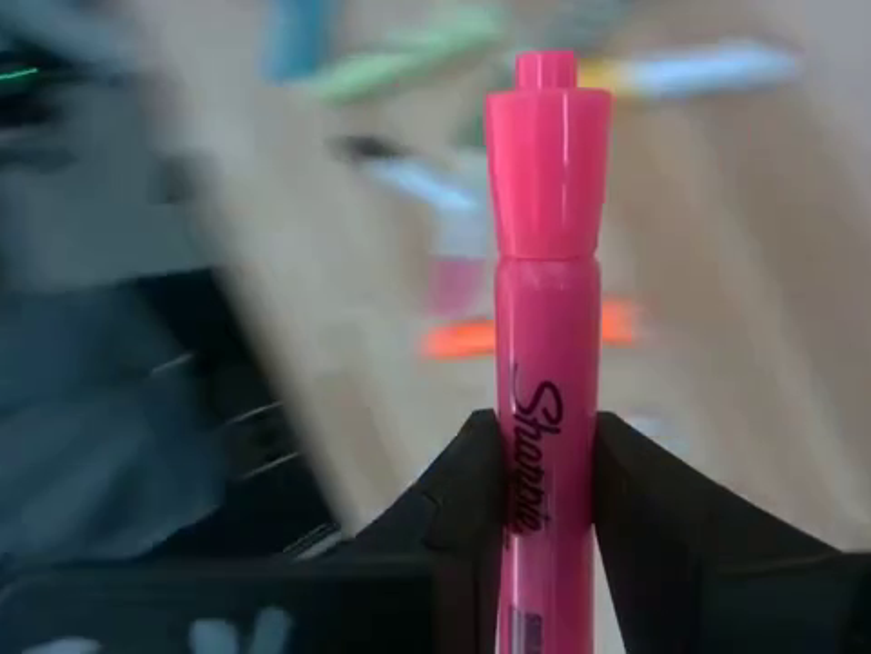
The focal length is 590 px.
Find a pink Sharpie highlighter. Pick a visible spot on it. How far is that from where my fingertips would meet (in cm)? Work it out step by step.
Where the fingertips would meet: at (545, 430), depth ≈ 10.9 cm
Pink Sharpie highlighter: at (548, 118), depth ≈ 8.3 cm
Ahead = object depth - fingertip depth = 8.3 - 10.9 = -2.6 cm
Right of the fingertips ≈ -0.2 cm
Down from the fingertips ≈ -4.8 cm
Total distance = sqrt(ahead^2 + right^2 + down^2) = sqrt((-2.6)^2 + (-0.2)^2 + (-4.8)^2) = 5.5 cm
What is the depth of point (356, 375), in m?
0.39
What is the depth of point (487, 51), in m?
0.25
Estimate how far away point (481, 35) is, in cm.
24.1
